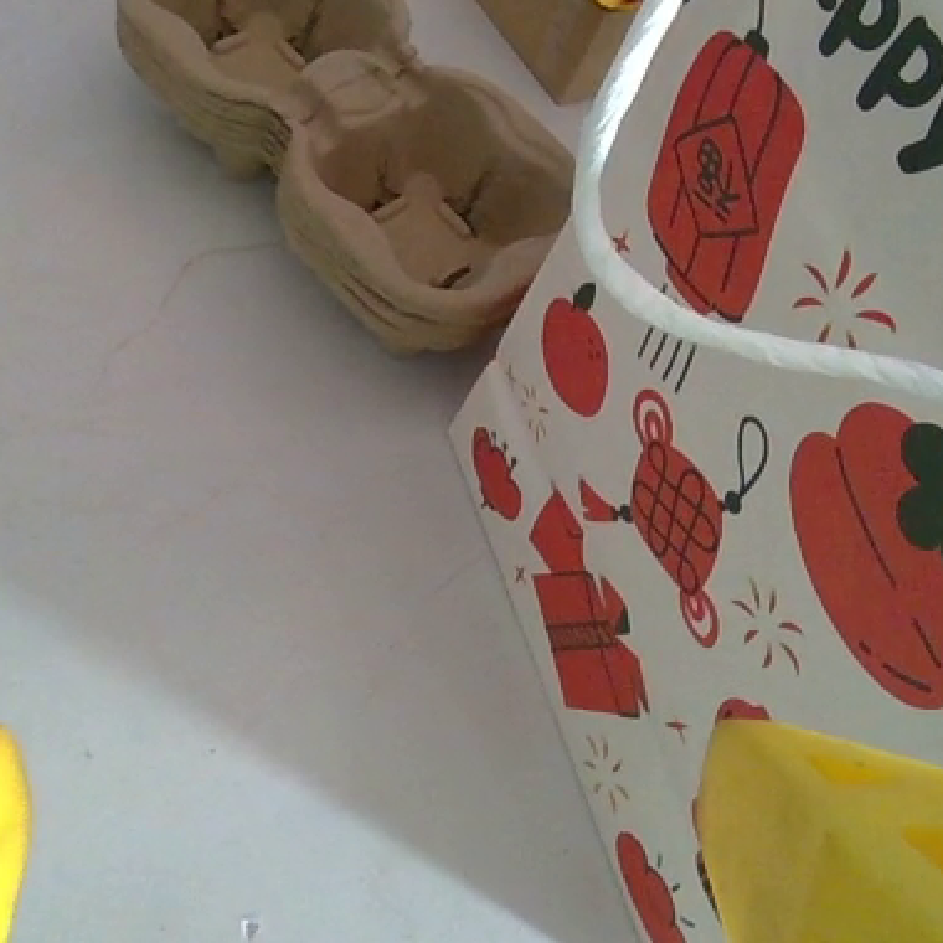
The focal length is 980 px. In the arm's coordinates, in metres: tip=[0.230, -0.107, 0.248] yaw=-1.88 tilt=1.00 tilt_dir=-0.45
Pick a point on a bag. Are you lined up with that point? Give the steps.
Bag: at (842, 437)
Spot straight below the gripper: (200, 916)
Error right in the image ≈ 0.104 m
Error up in the image ≈ 0.072 m
Image right, in the arm's axes = (cos(yaw), sin(yaw)) = (cos(-1.88), sin(-1.88)) = (-0.304, -0.953)
Image up, in the arm's axes = (-sin(yaw), cos(yaw)) = (0.953, -0.304)
Move = error right × image right + error up × image up = 0.104 × (-0.304, -0.953) + 0.072 × (0.953, -0.304) = (0.037, -0.121) m
New position = tip + move = (0.230, -0.107) + (0.037, -0.121) = (0.267, -0.228) m
Length of the move = √(0.037² + (-0.121)²) = 0.127 m
Lined up (within 0.02 m)? 0.127 ≥ 0.02, so no
